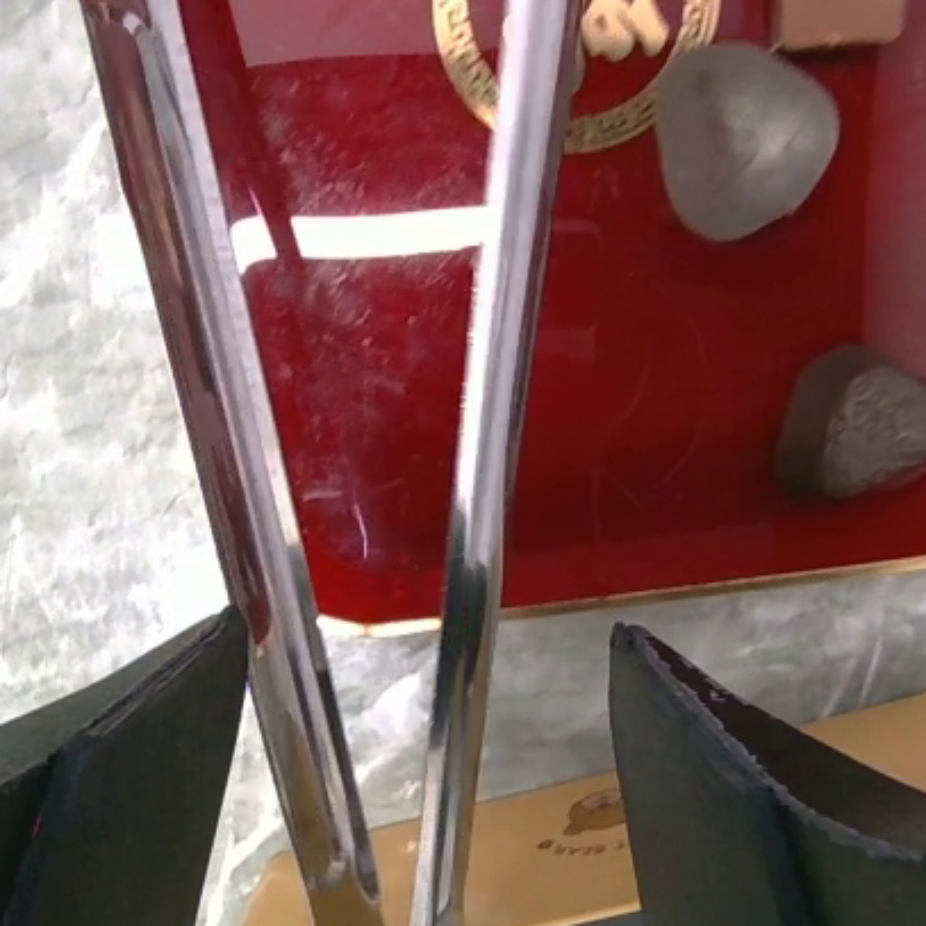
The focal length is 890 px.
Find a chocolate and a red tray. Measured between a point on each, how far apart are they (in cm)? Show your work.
Chocolate: pixel (865, 426), depth ≈ 17.6 cm
Red tray: pixel (344, 89), depth ≈ 18.0 cm
Gap in the image plane ≈ 12.5 cm
Depth gap = 18.0 − 17.6 = 0.4 cm
Straight-line distance = √(gap in the image plane² + depth gap²) = √(12.5² + 0.4²) = 12.5 cm
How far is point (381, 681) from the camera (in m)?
0.218
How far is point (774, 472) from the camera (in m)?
0.195
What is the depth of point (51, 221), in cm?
19.3
